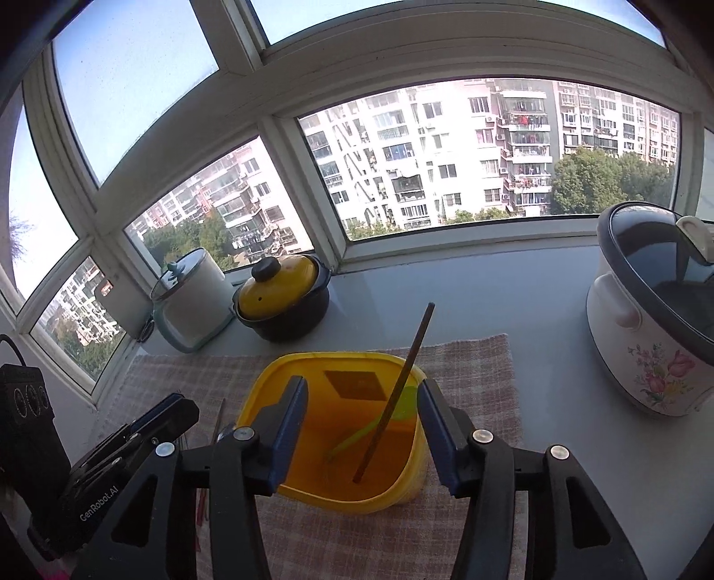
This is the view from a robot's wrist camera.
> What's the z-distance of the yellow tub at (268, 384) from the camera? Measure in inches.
8.9 inches
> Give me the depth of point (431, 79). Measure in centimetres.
28.8 centimetres
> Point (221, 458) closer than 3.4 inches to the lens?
yep
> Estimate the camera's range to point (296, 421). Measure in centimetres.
9.8 centimetres
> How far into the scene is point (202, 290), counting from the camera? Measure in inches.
19.2 inches
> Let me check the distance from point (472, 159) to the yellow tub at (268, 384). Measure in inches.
18.1 inches
